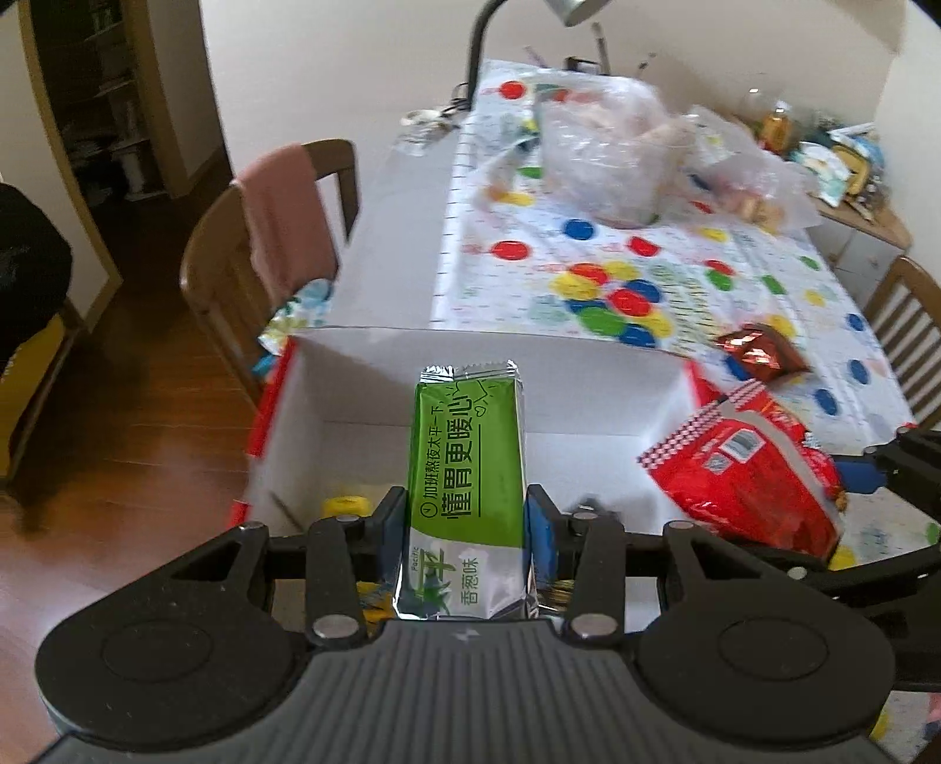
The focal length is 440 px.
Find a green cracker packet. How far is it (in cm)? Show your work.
Location: (470, 459)
Endpoints: (407, 490), (525, 490)
Apparent size = 525 - 407 = 118 px
Physical size ≈ 3.8 cm
Distance = focal length * physical size / apparent size = 440 * 3.8 / 118 = 14.2 cm
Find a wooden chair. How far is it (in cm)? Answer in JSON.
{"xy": [234, 275], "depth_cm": 59.9}
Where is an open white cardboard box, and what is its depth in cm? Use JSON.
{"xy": [352, 376], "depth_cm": 30.7}
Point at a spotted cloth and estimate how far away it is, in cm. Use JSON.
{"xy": [676, 282], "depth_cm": 49.2}
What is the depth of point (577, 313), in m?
0.45
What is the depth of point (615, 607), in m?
0.06
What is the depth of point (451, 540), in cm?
13.2
